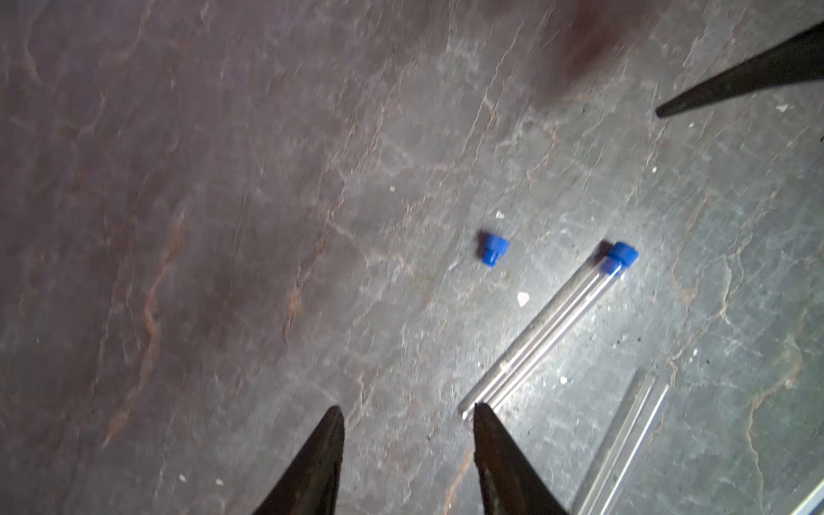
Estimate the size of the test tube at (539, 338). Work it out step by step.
True size ≈ 16.3 cm
Opposite edges: (464, 420), (626, 244)
Apparent size = √((626 - 464)² + (420 - 244)²) = 239 px
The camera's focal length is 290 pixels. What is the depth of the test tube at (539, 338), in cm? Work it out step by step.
Depth = focal length × true size / apparent size = 290 × 16.3 / 239 = 19.8 cm
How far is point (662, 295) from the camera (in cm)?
20.9
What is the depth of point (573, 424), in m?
0.214
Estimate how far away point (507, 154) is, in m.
0.210
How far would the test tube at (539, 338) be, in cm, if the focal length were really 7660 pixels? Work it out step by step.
Depth = focal length × true size / apparent size = 7660 × 16.3 / 239 = 522.4 cm
